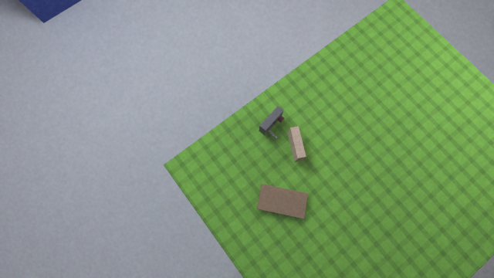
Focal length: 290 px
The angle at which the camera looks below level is 76 degrees.
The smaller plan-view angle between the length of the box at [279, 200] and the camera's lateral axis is 12 degrees.
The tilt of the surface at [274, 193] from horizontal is 0 degrees.
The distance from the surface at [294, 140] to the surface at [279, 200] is 18 centimetres.
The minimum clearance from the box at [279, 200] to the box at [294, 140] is 9 centimetres.
